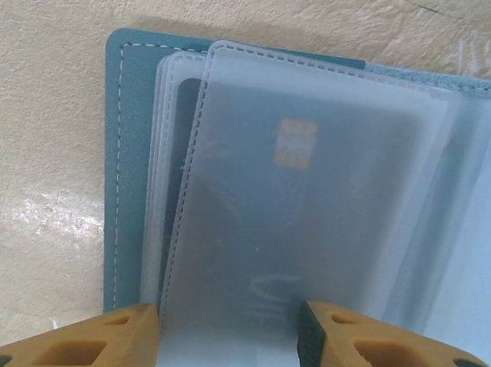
After a vertical flip (top swapped with bottom), which half of the image would the part of the small teal-blue bifold card holder at x=128, y=159 be in, right or left?
Answer:
Left
Which half of the photo should I crop off to keep the part of the small teal-blue bifold card holder at x=128, y=159, left or right?
Answer:
Right
